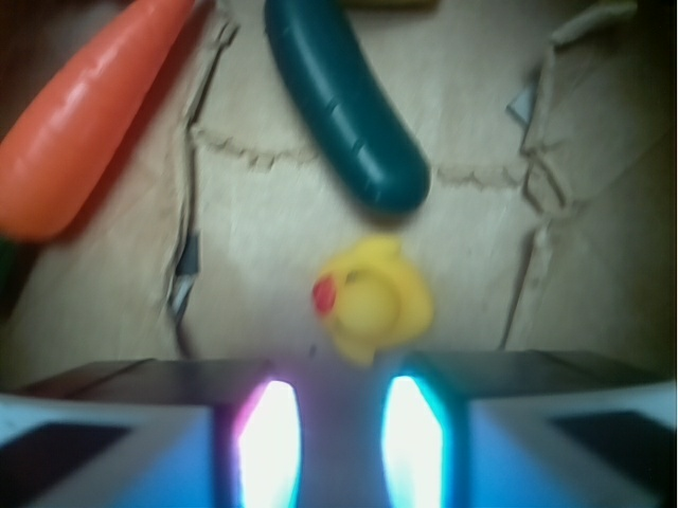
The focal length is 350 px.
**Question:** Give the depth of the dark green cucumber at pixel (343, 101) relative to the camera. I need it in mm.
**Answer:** 87 millimetres

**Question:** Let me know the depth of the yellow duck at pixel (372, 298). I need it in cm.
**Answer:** 8.6 centimetres

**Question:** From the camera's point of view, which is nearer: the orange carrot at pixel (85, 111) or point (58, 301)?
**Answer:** The orange carrot at pixel (85, 111)

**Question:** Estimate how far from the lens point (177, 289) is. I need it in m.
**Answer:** 0.108 metres

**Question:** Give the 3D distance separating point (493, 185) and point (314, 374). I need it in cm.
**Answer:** 7.9 centimetres

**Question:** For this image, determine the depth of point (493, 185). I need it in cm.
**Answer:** 10.2 centimetres

